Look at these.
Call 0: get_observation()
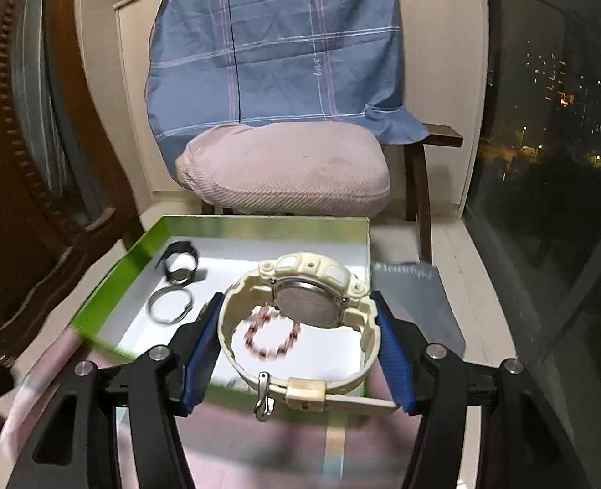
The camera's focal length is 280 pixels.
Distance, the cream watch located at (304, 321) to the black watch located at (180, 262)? It's about 312mm.
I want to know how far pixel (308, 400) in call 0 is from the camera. Somewhere near 79mm.
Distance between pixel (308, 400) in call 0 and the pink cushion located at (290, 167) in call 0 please Somewhere around 391mm.
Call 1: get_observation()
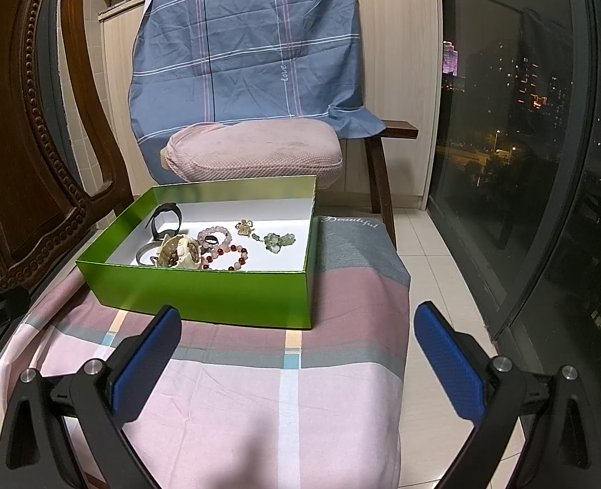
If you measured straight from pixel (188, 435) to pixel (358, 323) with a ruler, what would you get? Approximately 186mm.
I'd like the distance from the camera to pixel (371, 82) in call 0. About 821mm.
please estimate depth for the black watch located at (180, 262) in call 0 The camera is 382mm from the black watch located at (180, 262) in call 0.
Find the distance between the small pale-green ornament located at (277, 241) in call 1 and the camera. Estimated at 377mm.
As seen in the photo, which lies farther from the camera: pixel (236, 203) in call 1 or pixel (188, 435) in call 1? I'd go with pixel (236, 203) in call 1.
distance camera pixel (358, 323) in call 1 Looks like 261mm.
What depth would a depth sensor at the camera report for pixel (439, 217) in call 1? Roughly 1147mm.
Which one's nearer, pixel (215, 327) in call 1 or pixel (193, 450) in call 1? Going with pixel (193, 450) in call 1.
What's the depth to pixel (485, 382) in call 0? Approximately 64mm.
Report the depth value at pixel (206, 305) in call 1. Its depth is about 258mm.
